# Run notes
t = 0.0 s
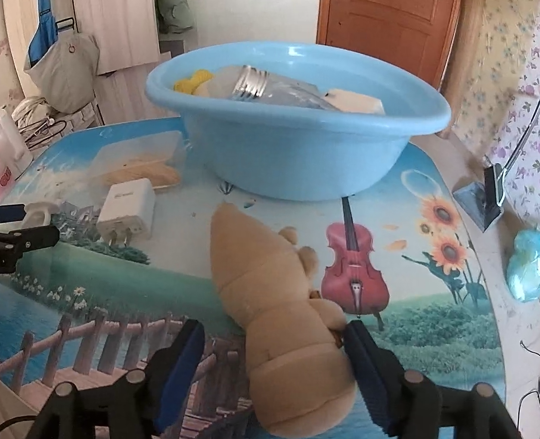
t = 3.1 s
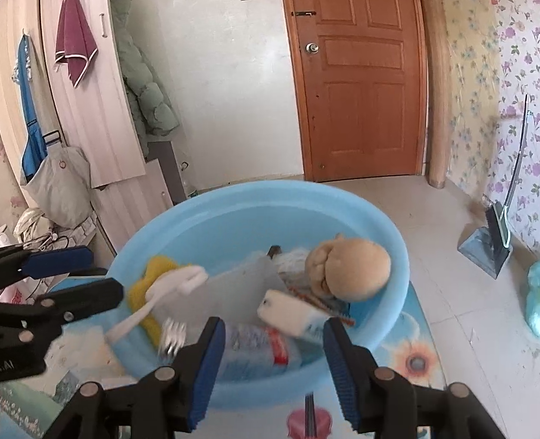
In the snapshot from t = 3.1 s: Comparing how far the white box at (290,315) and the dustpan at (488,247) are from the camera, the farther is the dustpan.
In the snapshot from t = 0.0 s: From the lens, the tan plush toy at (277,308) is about 109 millimeters away.
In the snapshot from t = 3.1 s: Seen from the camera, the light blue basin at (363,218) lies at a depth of 230 millimeters.
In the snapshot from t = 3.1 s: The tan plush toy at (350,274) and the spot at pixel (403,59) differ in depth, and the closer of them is the tan plush toy at (350,274).
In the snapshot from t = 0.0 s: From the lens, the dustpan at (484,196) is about 975 millimeters away.
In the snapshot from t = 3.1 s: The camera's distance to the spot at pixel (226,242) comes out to 300 millimeters.
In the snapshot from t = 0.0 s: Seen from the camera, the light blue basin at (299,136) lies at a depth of 134 millimeters.
